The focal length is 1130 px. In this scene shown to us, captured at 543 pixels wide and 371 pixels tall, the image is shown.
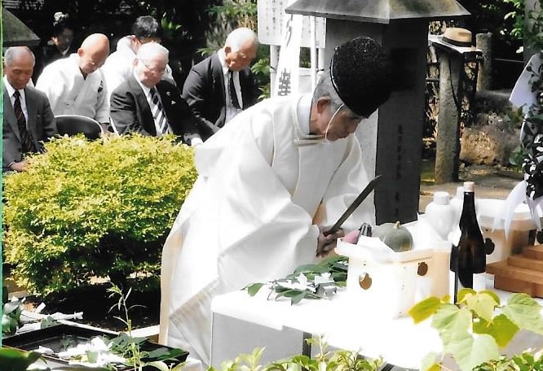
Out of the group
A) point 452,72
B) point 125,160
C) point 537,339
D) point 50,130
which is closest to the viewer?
point 537,339

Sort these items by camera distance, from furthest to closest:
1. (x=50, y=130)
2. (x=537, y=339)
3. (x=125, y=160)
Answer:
(x=50, y=130), (x=125, y=160), (x=537, y=339)

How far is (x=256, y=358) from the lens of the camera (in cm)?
292

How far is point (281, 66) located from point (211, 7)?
6.83m

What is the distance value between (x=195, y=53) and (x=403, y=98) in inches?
386

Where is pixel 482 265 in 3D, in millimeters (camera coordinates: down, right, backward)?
(280, 736, -3971)

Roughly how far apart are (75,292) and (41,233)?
582 millimetres

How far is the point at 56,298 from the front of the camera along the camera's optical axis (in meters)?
7.24

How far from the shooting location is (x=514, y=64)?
49.1ft

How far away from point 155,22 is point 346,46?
6.02m

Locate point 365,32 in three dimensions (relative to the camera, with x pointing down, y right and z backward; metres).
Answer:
(-0.85, 0.52, -6.24)

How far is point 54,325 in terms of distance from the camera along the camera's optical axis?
4.79 m

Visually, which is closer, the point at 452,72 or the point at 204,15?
the point at 452,72

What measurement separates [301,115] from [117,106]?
11.3 ft

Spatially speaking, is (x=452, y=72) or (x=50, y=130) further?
(x=452, y=72)

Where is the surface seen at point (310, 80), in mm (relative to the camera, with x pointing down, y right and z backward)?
(-844, 312, -9053)

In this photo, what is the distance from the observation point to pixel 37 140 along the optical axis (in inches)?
316

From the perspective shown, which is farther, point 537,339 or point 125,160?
point 125,160

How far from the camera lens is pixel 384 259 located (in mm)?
3805

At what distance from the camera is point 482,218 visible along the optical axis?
411 cm

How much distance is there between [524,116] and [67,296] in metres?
4.04

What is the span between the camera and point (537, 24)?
394 cm

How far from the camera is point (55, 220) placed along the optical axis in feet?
21.9
